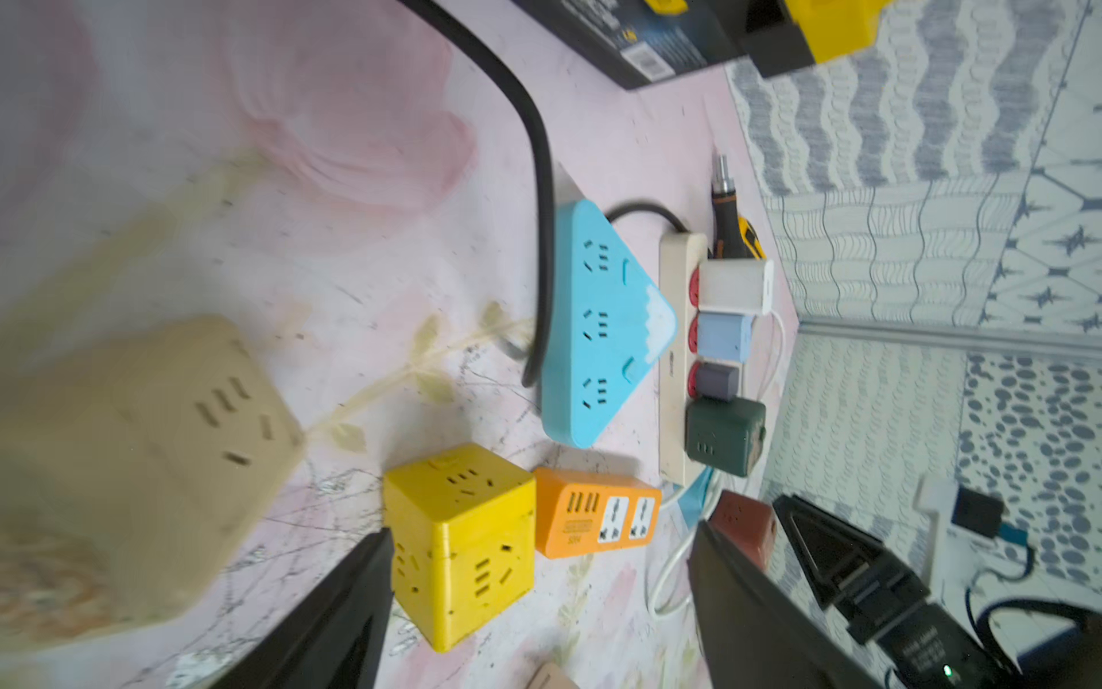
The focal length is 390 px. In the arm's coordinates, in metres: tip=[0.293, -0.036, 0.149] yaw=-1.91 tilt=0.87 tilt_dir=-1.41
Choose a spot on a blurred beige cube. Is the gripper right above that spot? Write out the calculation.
Blurred beige cube: at (136, 466)
Going straight down, the gripper lands at: (347, 429)
Error right in the image ≈ -0.068 m
Error up in the image ≈ 0.024 m (as if seen from straight overhead; perspective puts the point's pixel below the landing spot)
Image right, in the arm's axes = (cos(yaw), sin(yaw)) = (cos(-1.91), sin(-1.91)) = (-0.333, -0.943)
Image up, in the arm's axes = (-sin(yaw), cos(yaw)) = (0.943, -0.333)
Move = error right × image right + error up × image up = -0.068 × (-0.333, -0.943) + 0.024 × (0.943, -0.333) = (0.045, 0.056) m
Target = tip + move = (0.293, -0.036) + (0.045, 0.056) = (0.338, 0.020) m
Length of the move = √(0.045² + 0.056²) = 0.072 m
Lined up (within 0.02 m)? 0.072 ≥ 0.02, so no
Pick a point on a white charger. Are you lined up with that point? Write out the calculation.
White charger: at (734, 286)
Going straight down, the gripper lands at: (347, 429)
Error right in the image ≈ 0.317 m
Error up in the image ≈ 0.067 m
Image right, in the arm's axes = (cos(yaw), sin(yaw)) = (cos(-1.91), sin(-1.91)) = (-0.333, -0.943)
Image up, in the arm's axes = (-sin(yaw), cos(yaw)) = (0.943, -0.333)
Move = error right × image right + error up × image up = 0.317 × (-0.333, -0.943) + 0.067 × (0.943, -0.333) = (-0.042, -0.321) m
Target = tip + move = (0.293, -0.036) + (-0.042, -0.321) = (0.251, -0.357) m
Length of the move = √((-0.042)² + (-0.321)²) = 0.324 m
Lined up (within 0.02 m)? 0.324 ≥ 0.02, so no
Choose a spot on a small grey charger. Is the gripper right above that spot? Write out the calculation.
Small grey charger: at (716, 381)
Going straight down, the gripper lands at: (347, 429)
Error right in the image ≈ 0.327 m
Error up in the image ≈ -0.019 m (as if seen from straight overhead; perspective puts the point's pixel above the landing spot)
Image right, in the arm's axes = (cos(yaw), sin(yaw)) = (cos(-1.91), sin(-1.91)) = (-0.333, -0.943)
Image up, in the arm's axes = (-sin(yaw), cos(yaw)) = (0.943, -0.333)
Move = error right × image right + error up × image up = 0.327 × (-0.333, -0.943) + (-0.019) × (0.943, -0.333) = (-0.127, -0.302) m
Target = tip + move = (0.293, -0.036) + (-0.127, -0.302) = (0.166, -0.338) m
Length of the move = √((-0.127)² + (-0.302)²) = 0.328 m
Lined up (within 0.02 m)? 0.328 ≥ 0.02, so no
